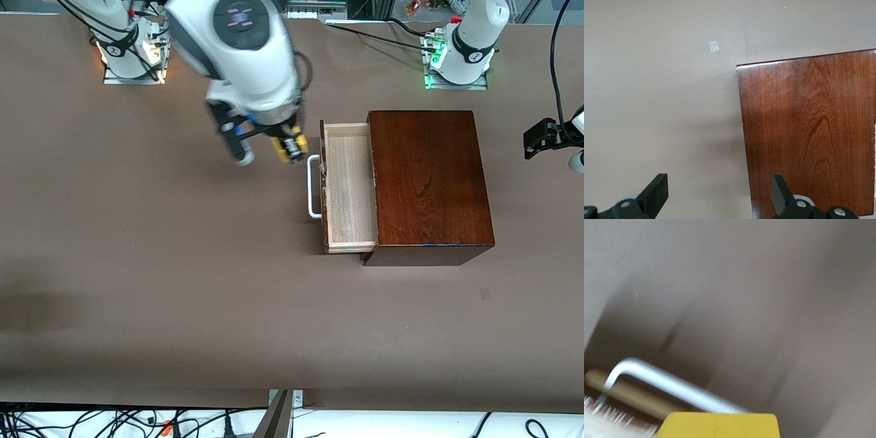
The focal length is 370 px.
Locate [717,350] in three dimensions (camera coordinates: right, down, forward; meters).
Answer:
(-0.017, 0.032, 0.520)

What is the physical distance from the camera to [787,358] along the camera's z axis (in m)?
0.52

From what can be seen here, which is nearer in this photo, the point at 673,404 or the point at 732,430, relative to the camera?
the point at 732,430

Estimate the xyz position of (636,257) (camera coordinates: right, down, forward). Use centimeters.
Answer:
(-12.0, -9.2, 48.5)

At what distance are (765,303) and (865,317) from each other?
143 mm

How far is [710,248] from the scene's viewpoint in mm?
482

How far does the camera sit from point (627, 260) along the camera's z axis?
19.10 inches

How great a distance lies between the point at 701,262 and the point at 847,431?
33.8 centimetres

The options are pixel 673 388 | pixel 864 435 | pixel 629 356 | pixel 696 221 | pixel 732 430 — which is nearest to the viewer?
pixel 732 430

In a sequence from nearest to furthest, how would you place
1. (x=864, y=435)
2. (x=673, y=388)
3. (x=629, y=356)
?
(x=673, y=388) → (x=629, y=356) → (x=864, y=435)

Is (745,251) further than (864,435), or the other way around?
(864,435)

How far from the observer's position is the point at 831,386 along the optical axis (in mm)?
537

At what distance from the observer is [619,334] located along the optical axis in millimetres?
511

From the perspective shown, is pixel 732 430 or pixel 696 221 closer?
pixel 732 430

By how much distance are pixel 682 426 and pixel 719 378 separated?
37.5 centimetres

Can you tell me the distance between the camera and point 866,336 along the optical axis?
1.694ft

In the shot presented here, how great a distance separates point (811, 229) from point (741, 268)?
0.343 feet

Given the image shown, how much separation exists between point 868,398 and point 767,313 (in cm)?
20.5

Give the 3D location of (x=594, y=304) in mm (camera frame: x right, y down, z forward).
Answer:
(-181, -32, 500)

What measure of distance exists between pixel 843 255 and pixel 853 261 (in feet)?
0.06

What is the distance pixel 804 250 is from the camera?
0.48 meters

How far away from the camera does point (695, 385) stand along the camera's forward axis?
20.99 inches

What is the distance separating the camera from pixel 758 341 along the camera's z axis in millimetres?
517
